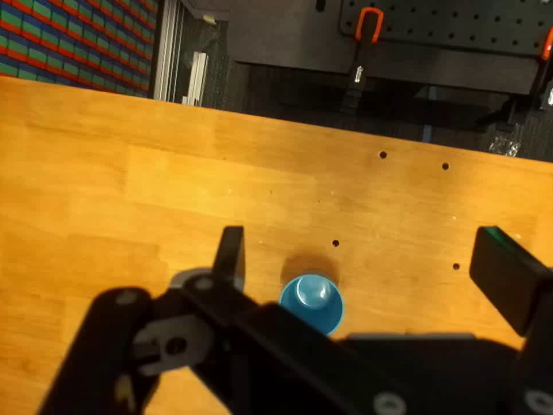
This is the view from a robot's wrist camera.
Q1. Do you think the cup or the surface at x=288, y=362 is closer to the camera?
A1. surface at x=288, y=362

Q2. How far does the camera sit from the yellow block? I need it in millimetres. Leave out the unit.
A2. Can't see any yellow block.

